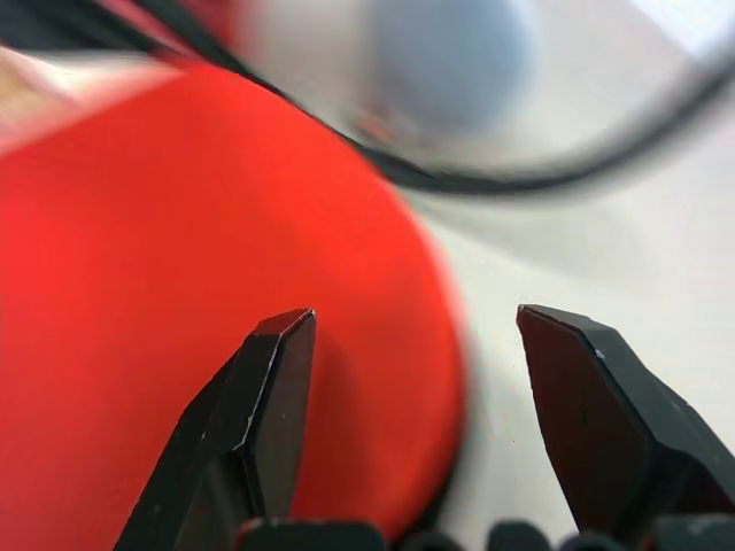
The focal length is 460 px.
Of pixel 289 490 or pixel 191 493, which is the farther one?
pixel 289 490

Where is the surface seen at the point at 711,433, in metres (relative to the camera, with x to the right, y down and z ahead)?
(0.048, 0.022, 0.062)

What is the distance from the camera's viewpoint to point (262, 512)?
0.067 meters

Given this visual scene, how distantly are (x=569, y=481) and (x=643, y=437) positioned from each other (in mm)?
21

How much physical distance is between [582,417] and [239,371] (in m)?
0.056

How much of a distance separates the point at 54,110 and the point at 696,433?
0.546ft

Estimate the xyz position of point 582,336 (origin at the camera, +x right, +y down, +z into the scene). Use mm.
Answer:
(38, 11, 77)

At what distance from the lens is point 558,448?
0.081 metres

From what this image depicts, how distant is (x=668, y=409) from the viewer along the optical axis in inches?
2.51

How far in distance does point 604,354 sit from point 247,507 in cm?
6.0

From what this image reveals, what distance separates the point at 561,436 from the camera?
81 mm

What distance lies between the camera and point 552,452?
0.275 feet

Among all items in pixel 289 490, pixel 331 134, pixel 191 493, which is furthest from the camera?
pixel 331 134

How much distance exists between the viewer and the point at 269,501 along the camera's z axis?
6.9cm

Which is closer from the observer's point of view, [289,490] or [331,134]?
[289,490]

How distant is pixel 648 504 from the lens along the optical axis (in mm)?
63

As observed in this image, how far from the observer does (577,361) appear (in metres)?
0.076

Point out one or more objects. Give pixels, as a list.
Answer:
- red rubber [172, 286]
